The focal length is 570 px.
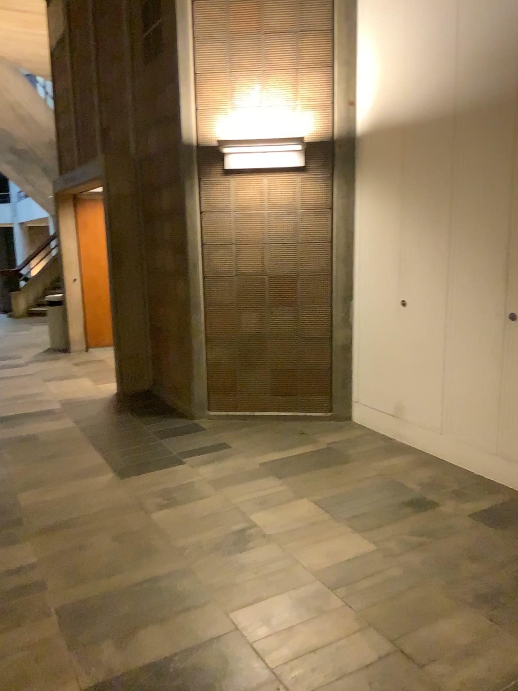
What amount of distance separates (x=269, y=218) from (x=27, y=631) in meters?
3.20

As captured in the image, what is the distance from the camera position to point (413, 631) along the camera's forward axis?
2.18m

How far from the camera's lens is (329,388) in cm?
469

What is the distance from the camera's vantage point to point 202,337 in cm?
465

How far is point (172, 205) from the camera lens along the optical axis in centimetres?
454

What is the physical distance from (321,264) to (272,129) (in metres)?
1.09

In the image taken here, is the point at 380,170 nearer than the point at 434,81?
No

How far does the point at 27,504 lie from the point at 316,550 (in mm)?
1692

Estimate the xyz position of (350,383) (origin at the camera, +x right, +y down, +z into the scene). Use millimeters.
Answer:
(745, 364, 4590)

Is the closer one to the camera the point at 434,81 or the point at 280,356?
the point at 434,81

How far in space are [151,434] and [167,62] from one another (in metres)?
2.85

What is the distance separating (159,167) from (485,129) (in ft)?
8.46

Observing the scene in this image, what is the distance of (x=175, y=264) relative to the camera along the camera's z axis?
4.65 meters

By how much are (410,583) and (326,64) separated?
355 cm

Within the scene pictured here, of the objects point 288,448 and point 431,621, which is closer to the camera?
point 431,621

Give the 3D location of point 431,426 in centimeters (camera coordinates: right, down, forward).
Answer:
(118, 60, 388)

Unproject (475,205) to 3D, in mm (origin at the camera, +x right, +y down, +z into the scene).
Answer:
(1279, -782, 3373)

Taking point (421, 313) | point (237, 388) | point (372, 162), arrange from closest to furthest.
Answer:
point (421, 313), point (372, 162), point (237, 388)

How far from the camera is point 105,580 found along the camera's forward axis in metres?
2.55

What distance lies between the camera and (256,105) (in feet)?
14.2

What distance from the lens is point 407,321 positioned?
3.97m

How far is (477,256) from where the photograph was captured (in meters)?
3.40

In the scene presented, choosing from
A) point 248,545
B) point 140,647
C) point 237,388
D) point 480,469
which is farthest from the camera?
point 237,388
